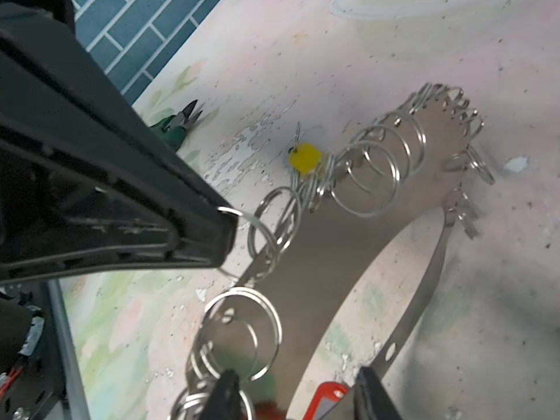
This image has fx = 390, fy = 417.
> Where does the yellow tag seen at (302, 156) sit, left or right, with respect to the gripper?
Right!
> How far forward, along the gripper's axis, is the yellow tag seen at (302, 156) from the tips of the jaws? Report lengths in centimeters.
About 22.5 cm, forward only.
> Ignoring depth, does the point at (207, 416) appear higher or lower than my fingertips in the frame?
The point at (207, 416) is lower in the frame.
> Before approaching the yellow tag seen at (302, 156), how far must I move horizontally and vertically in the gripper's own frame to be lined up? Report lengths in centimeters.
It's 1.3 cm to the right and 5.1 cm down.
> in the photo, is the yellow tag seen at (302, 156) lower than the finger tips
No.
